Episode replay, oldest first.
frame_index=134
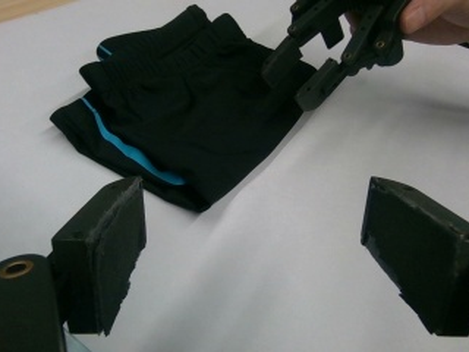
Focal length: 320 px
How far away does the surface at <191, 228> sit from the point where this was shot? 22.2 cm
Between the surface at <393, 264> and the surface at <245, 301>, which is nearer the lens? the surface at <393, 264>
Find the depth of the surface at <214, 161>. 23.8 cm
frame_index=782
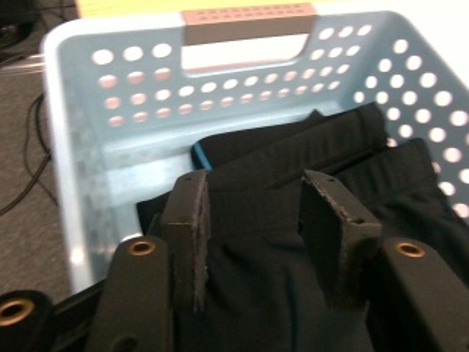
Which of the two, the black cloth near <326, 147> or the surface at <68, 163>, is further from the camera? the black cloth near <326, 147>
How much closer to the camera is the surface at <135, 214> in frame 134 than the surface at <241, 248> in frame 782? 8.1 cm
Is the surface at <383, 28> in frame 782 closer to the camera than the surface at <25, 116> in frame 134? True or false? true
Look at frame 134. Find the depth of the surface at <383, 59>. 23.5 cm
